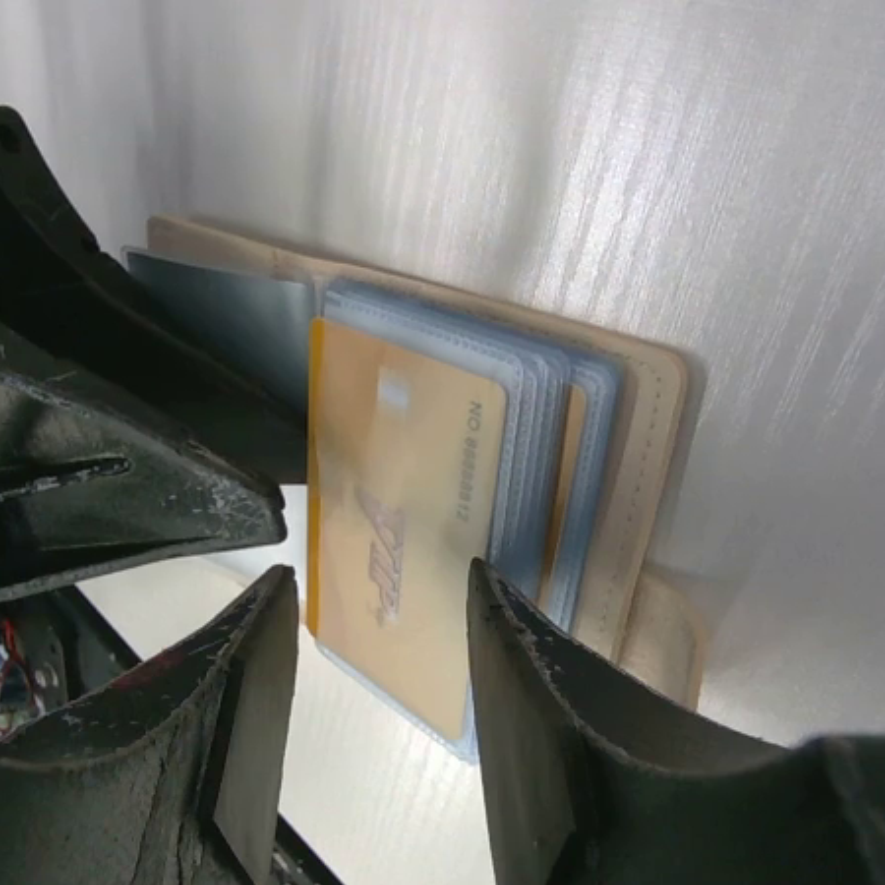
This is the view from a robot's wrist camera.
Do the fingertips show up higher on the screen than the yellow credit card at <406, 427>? No.
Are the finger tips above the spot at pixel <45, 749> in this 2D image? Yes.
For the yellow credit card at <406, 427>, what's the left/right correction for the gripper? That's 0.2 inches to the right.
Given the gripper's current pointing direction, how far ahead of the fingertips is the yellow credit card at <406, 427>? Around 1.0 inches to go.
